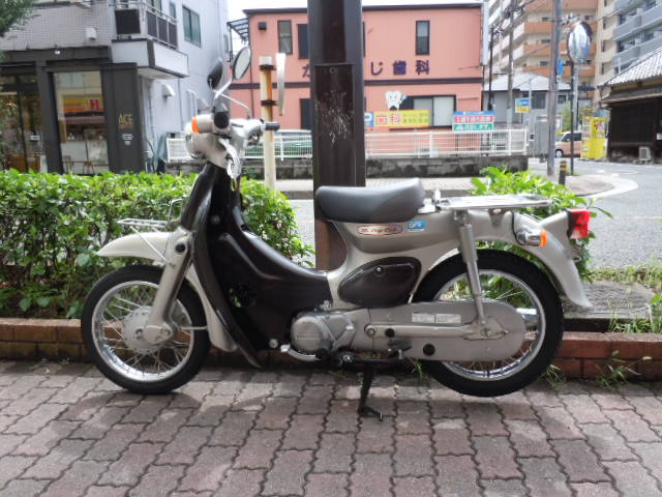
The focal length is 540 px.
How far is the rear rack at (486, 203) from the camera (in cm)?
167.0
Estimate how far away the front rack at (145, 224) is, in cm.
184.9
